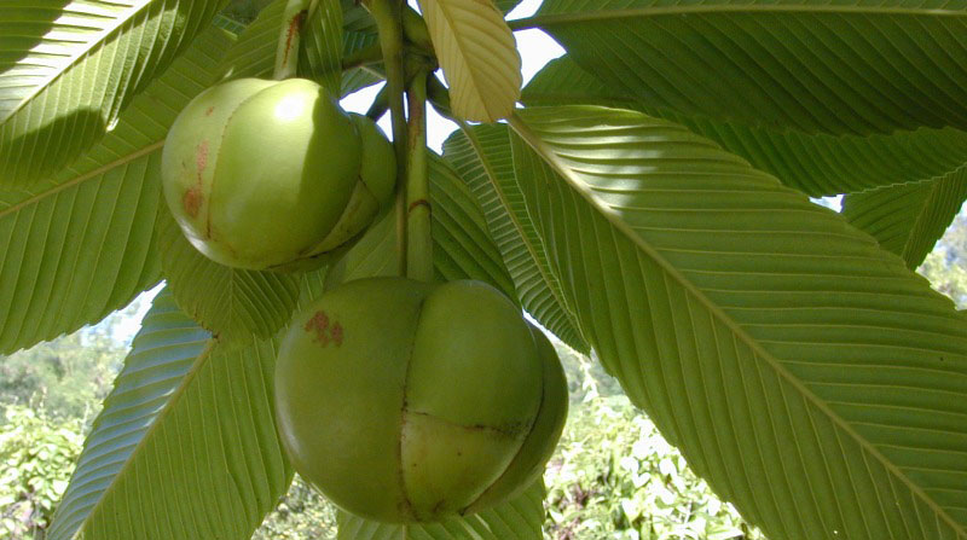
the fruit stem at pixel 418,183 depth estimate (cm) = 56
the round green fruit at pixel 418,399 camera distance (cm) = 49
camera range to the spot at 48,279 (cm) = 71
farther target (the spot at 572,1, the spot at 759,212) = spot at 572,1
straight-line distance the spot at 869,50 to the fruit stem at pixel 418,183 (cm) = 21
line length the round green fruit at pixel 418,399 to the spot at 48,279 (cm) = 29
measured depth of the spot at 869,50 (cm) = 62
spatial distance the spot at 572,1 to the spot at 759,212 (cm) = 16
